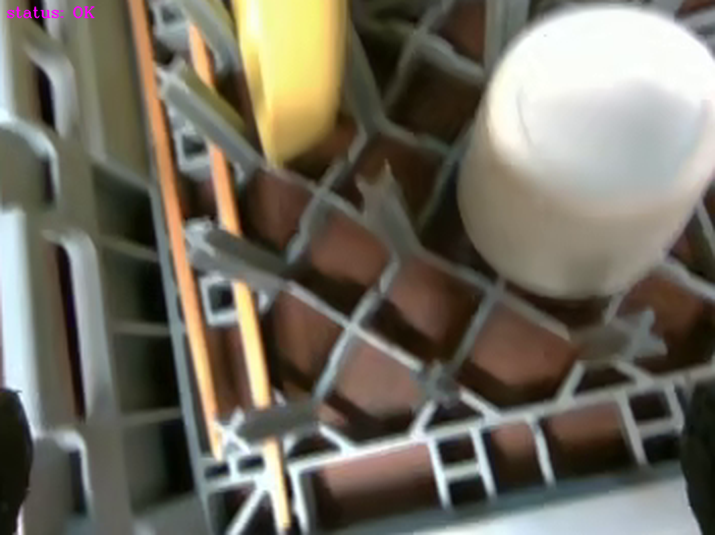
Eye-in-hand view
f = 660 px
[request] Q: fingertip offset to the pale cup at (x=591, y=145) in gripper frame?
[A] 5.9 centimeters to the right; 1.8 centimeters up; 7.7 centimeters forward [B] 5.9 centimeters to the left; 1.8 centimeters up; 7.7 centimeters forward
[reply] A
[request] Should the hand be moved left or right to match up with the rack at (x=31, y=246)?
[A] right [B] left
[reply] B
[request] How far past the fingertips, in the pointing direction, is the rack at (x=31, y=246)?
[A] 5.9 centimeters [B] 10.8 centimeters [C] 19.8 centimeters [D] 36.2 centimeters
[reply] B
